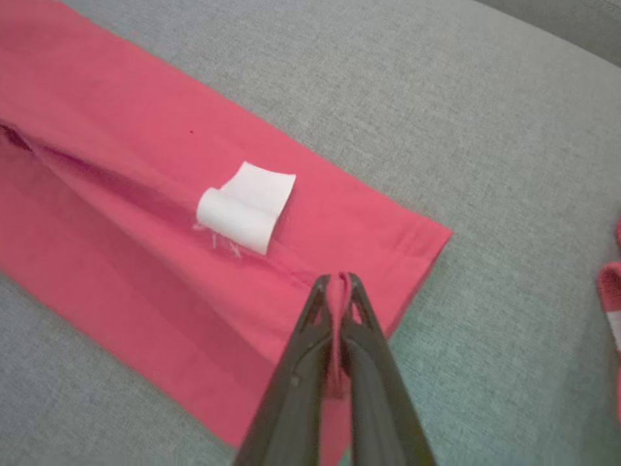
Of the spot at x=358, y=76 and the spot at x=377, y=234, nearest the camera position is the spot at x=377, y=234.
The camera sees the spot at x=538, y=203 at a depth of 167 mm.
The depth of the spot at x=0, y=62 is 200 mm.
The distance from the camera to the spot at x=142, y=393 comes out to 142 mm.
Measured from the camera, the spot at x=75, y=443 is 139 mm away.
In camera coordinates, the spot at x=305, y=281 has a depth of 144 mm.
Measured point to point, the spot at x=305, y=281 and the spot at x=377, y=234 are 42 mm apart.
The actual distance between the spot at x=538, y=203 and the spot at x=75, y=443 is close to 259 mm.
